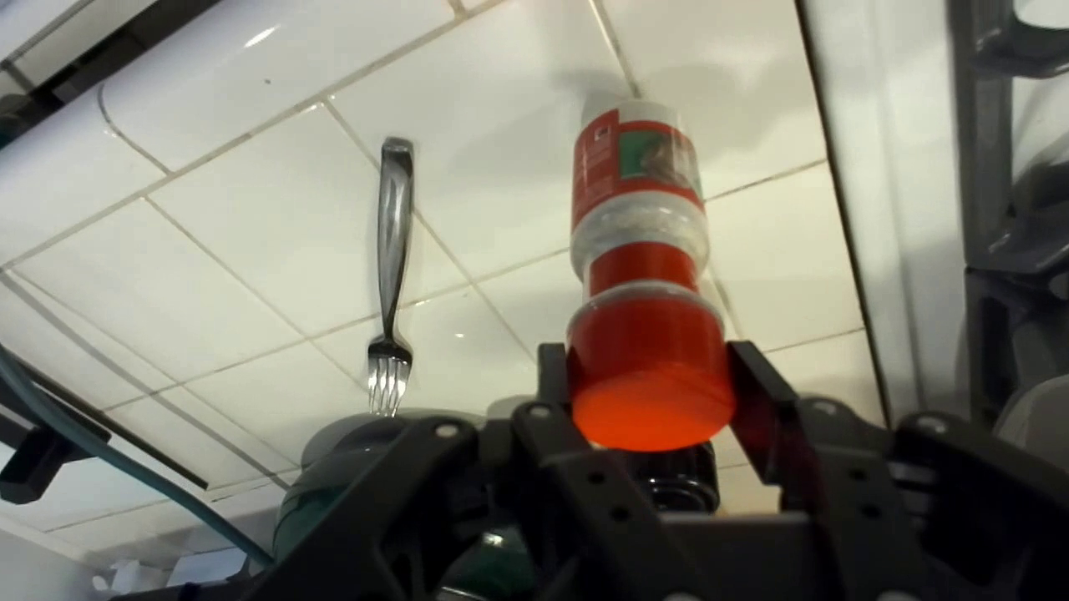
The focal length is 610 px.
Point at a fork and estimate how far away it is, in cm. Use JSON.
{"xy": [394, 234], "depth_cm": 28.4}
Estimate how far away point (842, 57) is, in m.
0.221
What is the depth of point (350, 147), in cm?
25.9
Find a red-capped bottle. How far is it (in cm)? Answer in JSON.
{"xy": [639, 217], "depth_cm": 17.8}
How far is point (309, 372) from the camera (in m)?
0.376
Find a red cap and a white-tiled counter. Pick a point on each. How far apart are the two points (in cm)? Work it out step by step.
Red cap: at (656, 359), depth ~ 14.5 cm
White-tiled counter: at (276, 209), depth ~ 28.7 cm
Offset in the image plane ~ 16.1 cm
Depth offset = 28.7 - 14.5 = 14.2 cm
Distance = sqrt(offset in the image plane**2 + depth offset**2) = sqrt(16.1**2 + 14.2**2) = 21.5 cm
